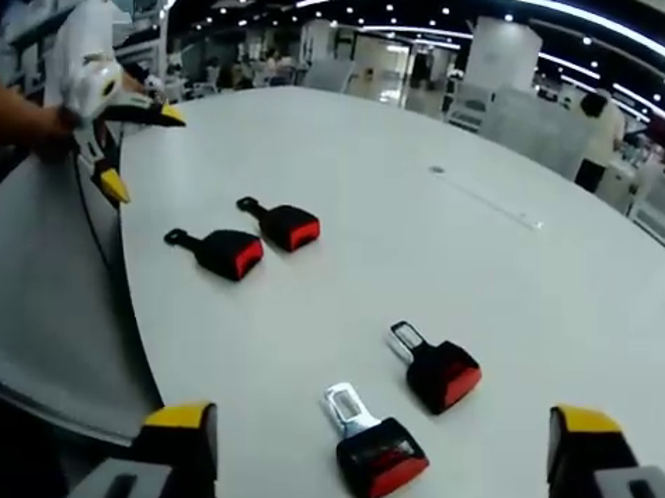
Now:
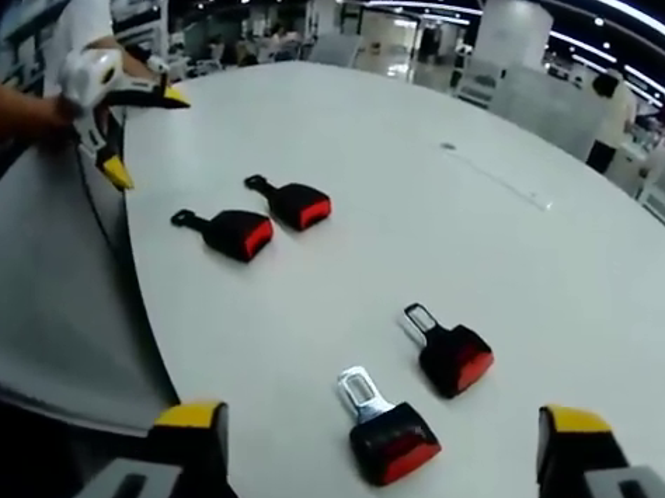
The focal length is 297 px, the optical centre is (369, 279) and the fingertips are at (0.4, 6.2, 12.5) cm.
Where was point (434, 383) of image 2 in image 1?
[421, 399]
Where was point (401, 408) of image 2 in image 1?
[388, 423]
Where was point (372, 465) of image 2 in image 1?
[359, 480]
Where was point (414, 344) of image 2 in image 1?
[401, 361]
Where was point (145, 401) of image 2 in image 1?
[132, 411]
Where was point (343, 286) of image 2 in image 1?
[330, 306]
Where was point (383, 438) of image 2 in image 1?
[369, 453]
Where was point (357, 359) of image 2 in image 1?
[343, 376]
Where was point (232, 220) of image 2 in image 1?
[223, 240]
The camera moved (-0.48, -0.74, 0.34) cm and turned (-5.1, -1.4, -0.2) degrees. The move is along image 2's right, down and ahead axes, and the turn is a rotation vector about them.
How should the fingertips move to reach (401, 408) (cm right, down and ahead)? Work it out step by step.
Same point in image 1: (388, 423)
Lens distortion: too large to triangulate
Depth ~ 18.5 cm
Right of the camera ~ 2.2 cm
Down from the camera ~ 8.7 cm
From the fingertips = (right, down, depth) - fingertips = (2.2, 8.7, 18.5) - (0.4, 6.2, 12.5) = (1.8, 2.5, 6.0) cm
Would closing now pinch that exact spot? no
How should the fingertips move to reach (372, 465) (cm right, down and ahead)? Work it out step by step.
Same point in image 1: (359, 480)
Lens distortion: too large to triangulate
Depth ~ 16.0 cm
Right of the camera ~ 0.2 cm
Down from the camera ~ 11.6 cm
From the fingertips = (right, down, depth) - fingertips = (0.2, 11.6, 16.0) - (0.4, 6.2, 12.5) = (-0.2, 5.4, 3.5) cm
Would closing now pinch that exact spot? no
